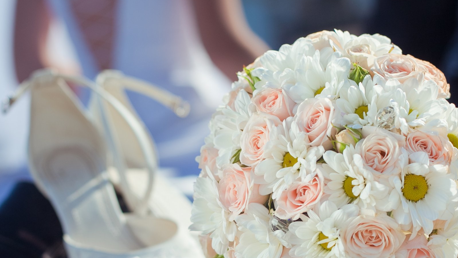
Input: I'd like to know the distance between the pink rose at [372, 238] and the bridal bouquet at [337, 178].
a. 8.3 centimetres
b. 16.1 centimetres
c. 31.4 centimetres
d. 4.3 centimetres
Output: d
